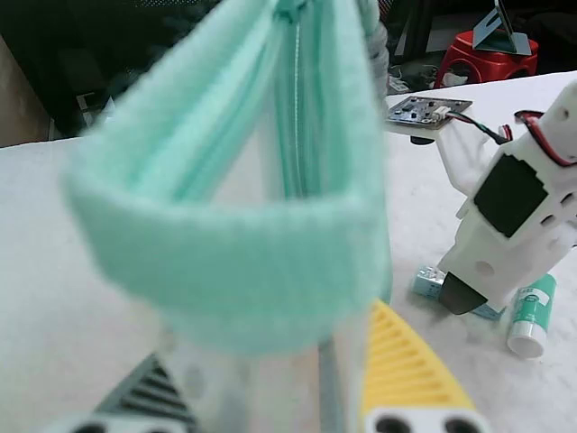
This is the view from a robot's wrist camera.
Behind point (565, 326), at a greater camera distance, sits point (464, 39), by 123.0 centimeters.
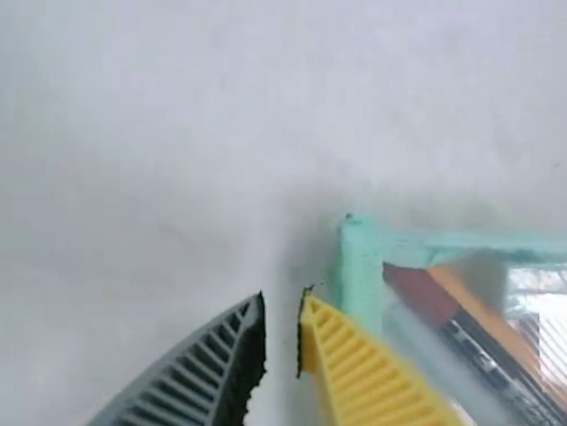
Behind point (160, 420), at a greater camera distance, sits point (49, 62), by 5.2 centimeters.
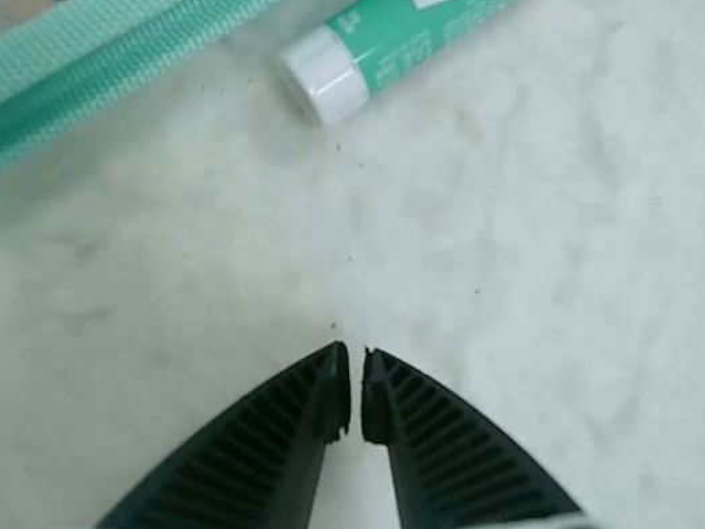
Behind point (195, 485), at a greater camera distance, sits point (536, 112), by 5.2 centimeters.
